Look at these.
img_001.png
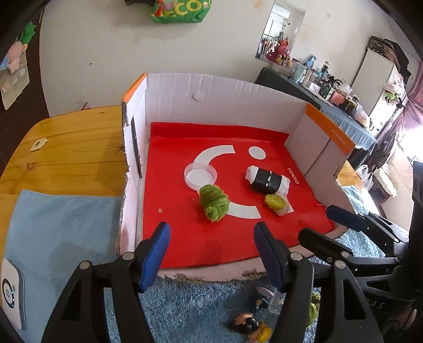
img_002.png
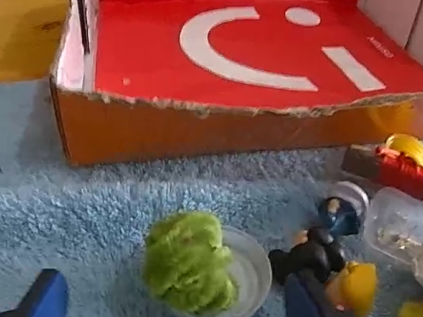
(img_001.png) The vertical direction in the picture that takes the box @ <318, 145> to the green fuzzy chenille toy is down.
